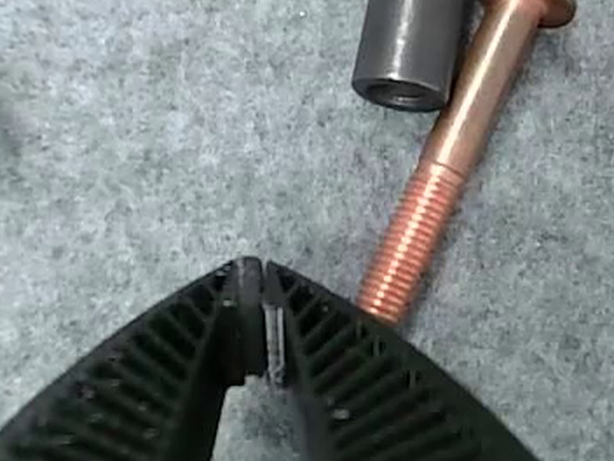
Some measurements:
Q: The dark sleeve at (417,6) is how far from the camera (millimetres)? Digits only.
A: 135
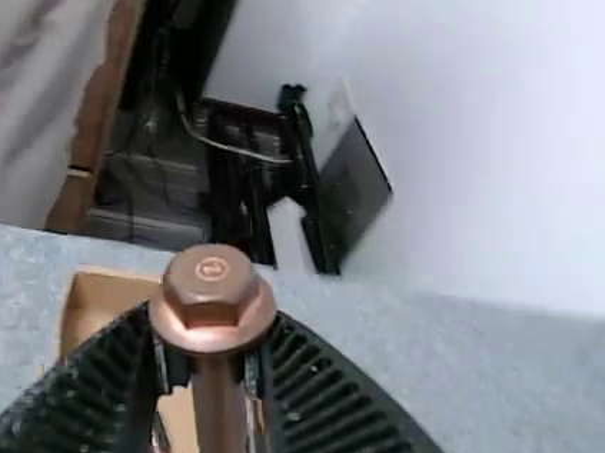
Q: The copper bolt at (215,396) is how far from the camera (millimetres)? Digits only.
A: 119
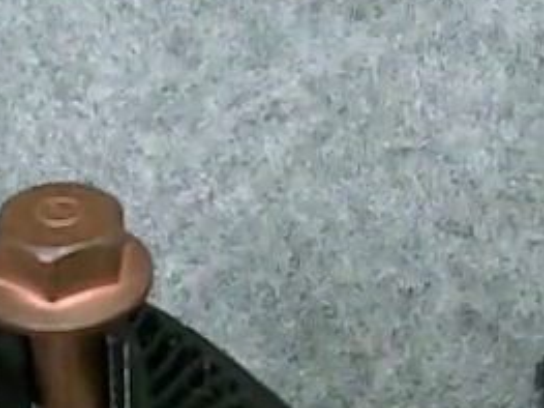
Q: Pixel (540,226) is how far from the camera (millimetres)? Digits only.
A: 258
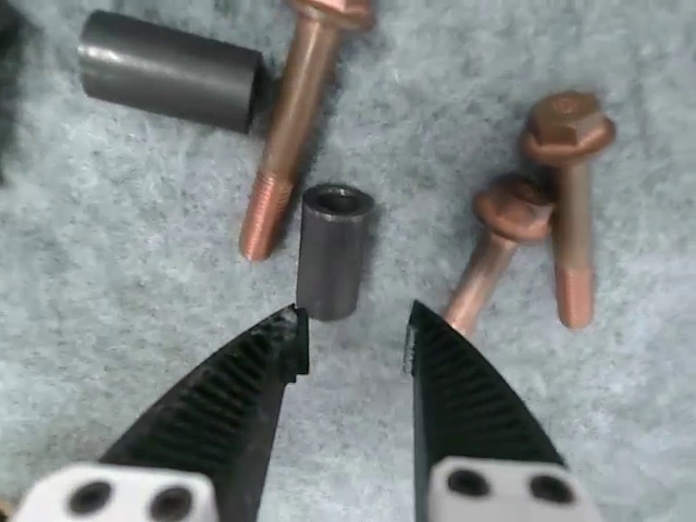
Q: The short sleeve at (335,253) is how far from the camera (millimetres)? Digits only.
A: 130
